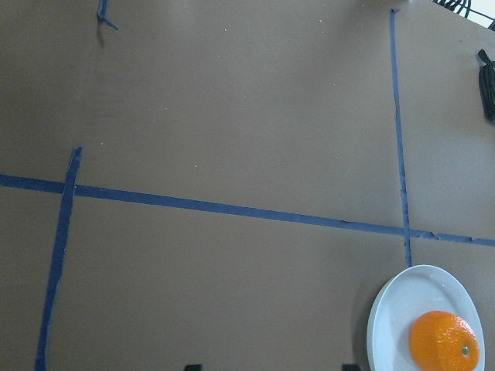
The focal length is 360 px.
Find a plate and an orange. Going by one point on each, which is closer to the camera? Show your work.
Plate: pixel (423, 289), depth ≈ 46.0 cm
Orange: pixel (442, 339), depth ≈ 39.9 cm
Compare the depths: 39.9 < 46.0
Closer: orange
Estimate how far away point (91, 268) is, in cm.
31.1
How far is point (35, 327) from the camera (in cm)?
28.5
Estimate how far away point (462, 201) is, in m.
0.533
